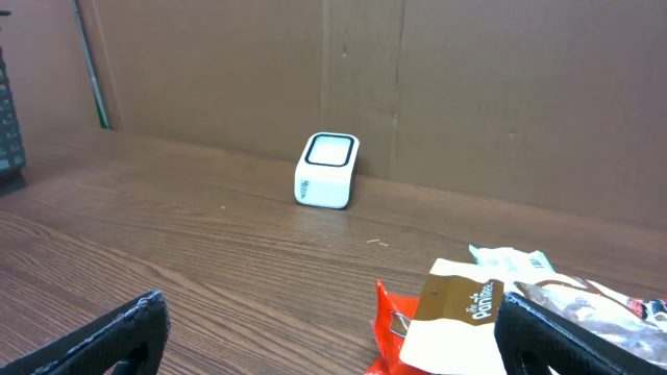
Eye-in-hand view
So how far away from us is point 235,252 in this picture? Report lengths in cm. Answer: 43.0 cm
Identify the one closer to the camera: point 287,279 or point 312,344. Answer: point 312,344
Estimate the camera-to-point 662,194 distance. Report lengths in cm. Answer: 48.2 cm
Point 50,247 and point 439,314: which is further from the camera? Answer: point 50,247
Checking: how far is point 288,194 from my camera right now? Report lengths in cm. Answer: 58.8 cm
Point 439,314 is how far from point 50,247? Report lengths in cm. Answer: 48.0 cm
